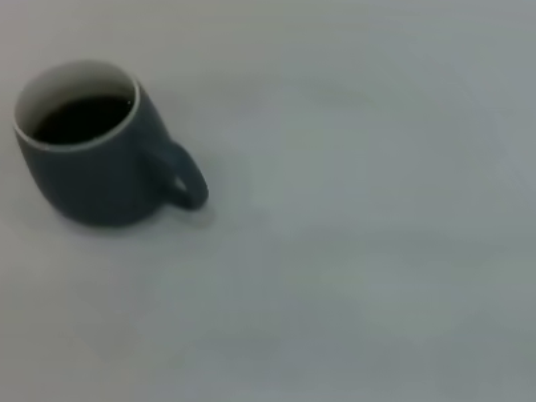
The span of the cup from edge to edge is 9.3 cm.
The cup appears at a camera distance of 51.1 cm.
